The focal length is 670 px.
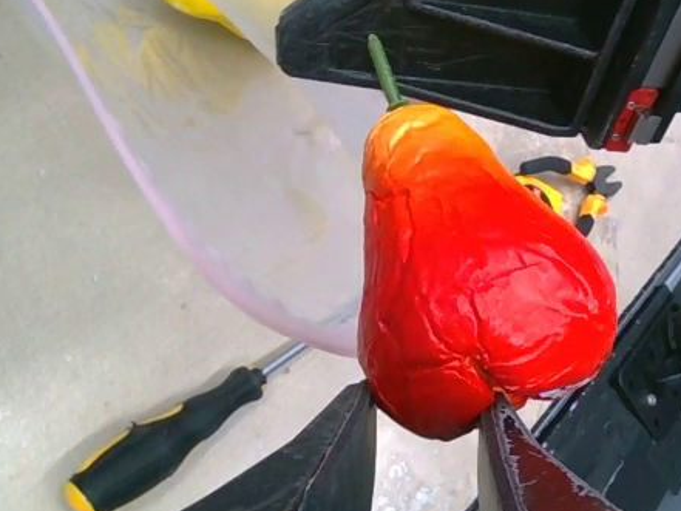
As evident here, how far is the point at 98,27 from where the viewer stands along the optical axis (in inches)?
15.66

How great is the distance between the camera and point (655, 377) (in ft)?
1.668

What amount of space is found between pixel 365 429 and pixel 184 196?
11.45 inches

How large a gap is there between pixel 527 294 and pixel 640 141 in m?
0.071

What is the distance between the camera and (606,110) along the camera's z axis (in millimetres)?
164

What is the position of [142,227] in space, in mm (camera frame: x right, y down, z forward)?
(-101, -14, 376)

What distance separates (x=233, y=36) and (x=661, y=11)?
0.332 m

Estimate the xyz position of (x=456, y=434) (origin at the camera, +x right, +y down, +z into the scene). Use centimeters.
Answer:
(2.3, 3.5, 12.8)

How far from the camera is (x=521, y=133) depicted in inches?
21.06

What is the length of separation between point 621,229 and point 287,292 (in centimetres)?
32.8

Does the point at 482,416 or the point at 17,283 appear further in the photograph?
the point at 17,283

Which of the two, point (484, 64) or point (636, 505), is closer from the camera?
point (484, 64)

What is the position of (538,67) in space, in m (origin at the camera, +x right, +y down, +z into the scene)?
(0.052, -0.050, 0.173)

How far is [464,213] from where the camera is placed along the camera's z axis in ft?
0.433

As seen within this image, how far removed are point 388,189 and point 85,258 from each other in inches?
10.08

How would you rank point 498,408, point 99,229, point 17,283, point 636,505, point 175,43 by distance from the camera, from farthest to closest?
point 636,505 > point 175,43 > point 99,229 > point 17,283 > point 498,408

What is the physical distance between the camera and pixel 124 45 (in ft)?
1.316

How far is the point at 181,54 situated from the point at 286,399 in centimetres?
20.9

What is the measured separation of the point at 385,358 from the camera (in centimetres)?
13.0

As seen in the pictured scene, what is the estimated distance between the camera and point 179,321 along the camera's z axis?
14.52 inches

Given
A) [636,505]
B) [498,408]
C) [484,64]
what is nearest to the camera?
[498,408]

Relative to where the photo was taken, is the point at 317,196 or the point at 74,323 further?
the point at 317,196

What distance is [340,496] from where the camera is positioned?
9.5 centimetres
